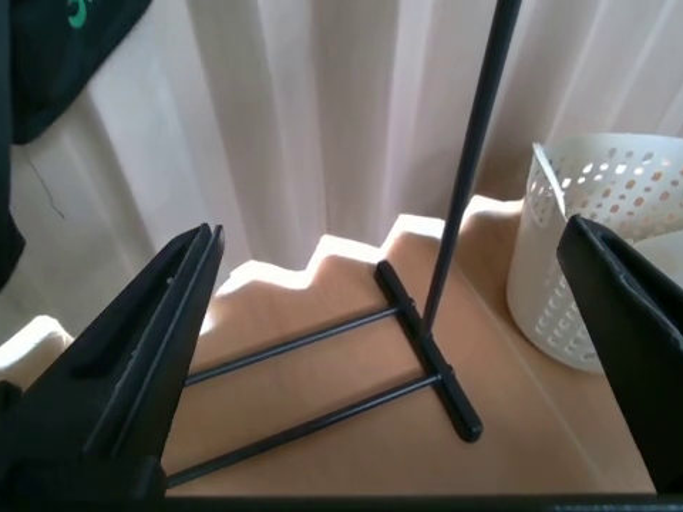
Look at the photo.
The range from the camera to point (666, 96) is 106.4 cm.
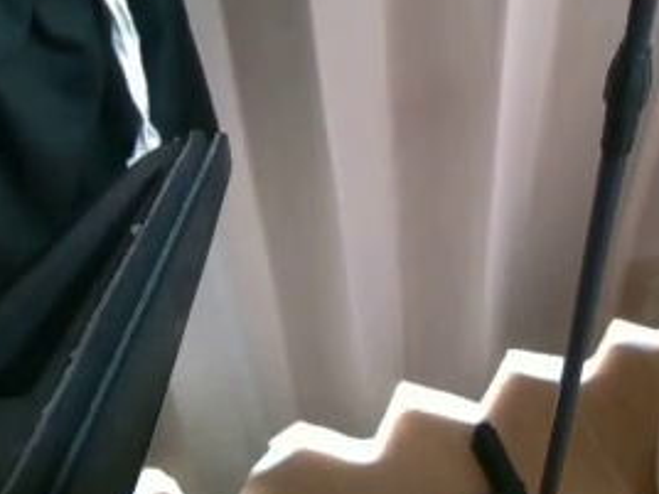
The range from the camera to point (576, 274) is 120.1 cm.
